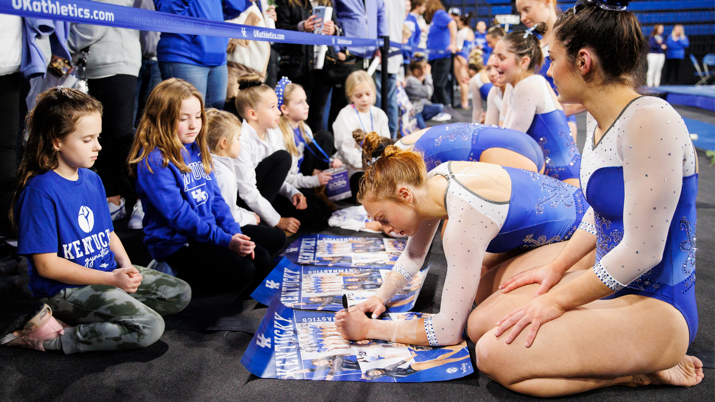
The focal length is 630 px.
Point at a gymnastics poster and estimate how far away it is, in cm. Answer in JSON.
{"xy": [344, 357], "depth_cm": 158.8}
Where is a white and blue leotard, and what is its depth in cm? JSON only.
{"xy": [644, 204], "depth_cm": 129.3}
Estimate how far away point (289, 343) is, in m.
1.647
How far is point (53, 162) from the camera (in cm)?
161.8
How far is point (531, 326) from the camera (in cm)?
143.1
